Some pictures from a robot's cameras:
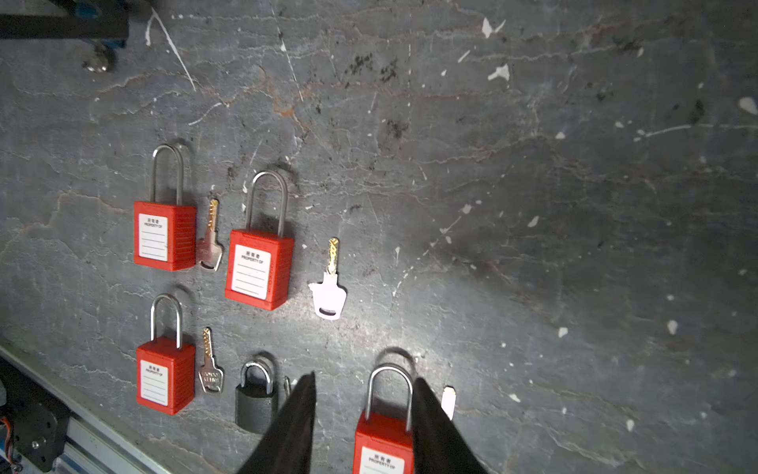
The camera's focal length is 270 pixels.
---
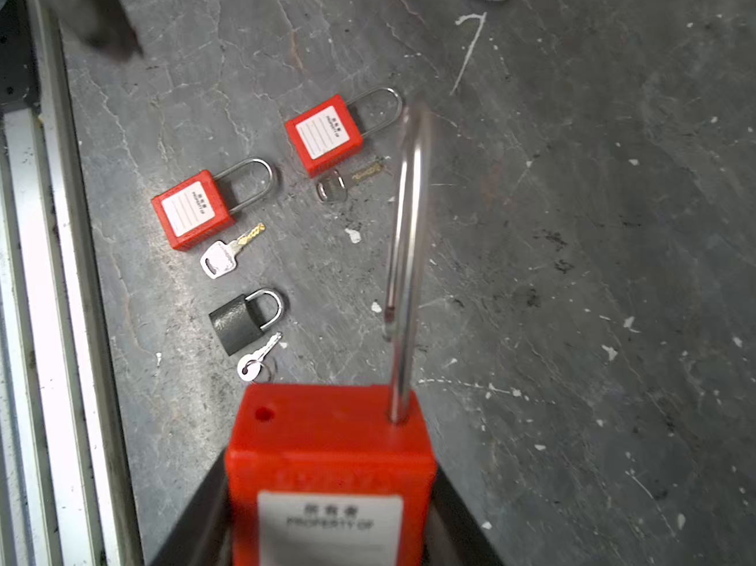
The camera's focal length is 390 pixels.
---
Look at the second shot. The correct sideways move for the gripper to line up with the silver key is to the left.
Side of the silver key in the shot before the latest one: left.
